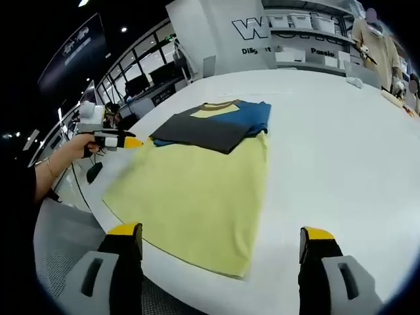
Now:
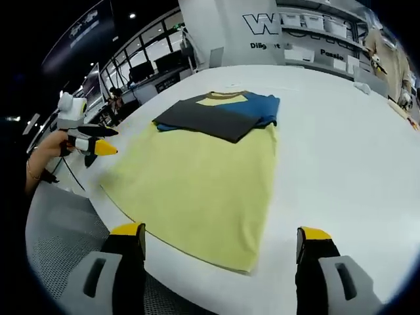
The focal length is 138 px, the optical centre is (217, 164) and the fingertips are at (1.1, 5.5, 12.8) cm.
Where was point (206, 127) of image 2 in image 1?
[200, 140]
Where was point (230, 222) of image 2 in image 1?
[223, 230]
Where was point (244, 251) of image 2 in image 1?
[237, 256]
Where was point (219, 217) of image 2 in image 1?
[213, 226]
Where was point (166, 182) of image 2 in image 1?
[163, 195]
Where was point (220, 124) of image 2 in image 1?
[213, 136]
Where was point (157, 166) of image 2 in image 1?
[155, 180]
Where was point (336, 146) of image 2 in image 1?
[329, 145]
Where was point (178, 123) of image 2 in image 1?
[174, 138]
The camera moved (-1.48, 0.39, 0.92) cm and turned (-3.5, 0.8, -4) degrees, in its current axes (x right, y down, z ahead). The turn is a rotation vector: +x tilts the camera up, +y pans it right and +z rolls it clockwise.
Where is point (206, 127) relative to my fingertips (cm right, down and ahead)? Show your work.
Same point in image 1: (200, 140)
Lens distortion: small
With the camera's turn undone = (200, 140) rotated by (3.5, -0.8, 4) degrees = (200, 130)
Shift in x = 200 - 206 = -6 px, too small to triangulate
Estimated depth ~ 28.0 cm
Right of the camera ~ -2.4 cm
Down from the camera ~ -7.6 cm
From the fingertips = (right, down, depth) - fingertips = (-2.4, -7.6, 28.0) - (1.1, 5.5, 12.8) = (-3.5, -13.1, 15.2) cm
Between the fingers? no
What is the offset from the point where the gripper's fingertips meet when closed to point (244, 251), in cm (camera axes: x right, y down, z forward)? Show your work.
Same point in image 1: (237, 256)
Lens distortion: too large to triangulate
Estimated depth ~ 12.1 cm
Right of the camera ~ 2.8 cm
Down from the camera ~ 9.0 cm
From the fingertips = (right, down, depth) - fingertips = (2.8, 9.0, 12.1) - (1.1, 5.5, 12.8) = (1.7, 3.5, -0.7) cm
Between the fingers? no
